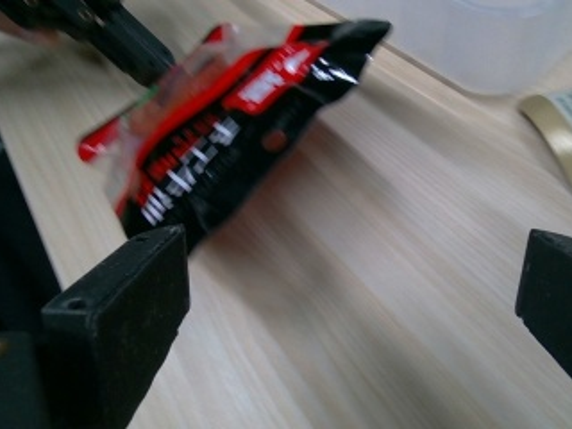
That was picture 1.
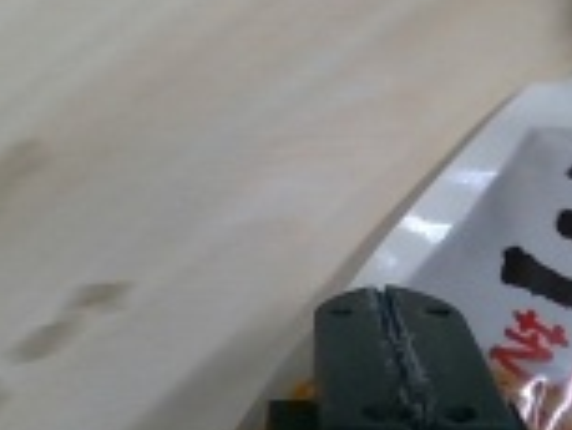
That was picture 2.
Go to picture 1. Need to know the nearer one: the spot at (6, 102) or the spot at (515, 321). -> It's the spot at (515, 321).
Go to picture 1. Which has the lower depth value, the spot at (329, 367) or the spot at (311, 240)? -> The spot at (329, 367), it seems.
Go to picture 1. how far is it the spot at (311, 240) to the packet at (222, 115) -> Approximately 2.4 inches.
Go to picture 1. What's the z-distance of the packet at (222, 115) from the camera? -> It's about 5.9 inches away.
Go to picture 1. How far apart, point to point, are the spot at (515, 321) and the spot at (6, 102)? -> approx 13.2 inches
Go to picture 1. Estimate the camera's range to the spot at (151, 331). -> Its depth is about 2.9 inches.
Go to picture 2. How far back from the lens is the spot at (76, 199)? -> It's 5.1 inches away.
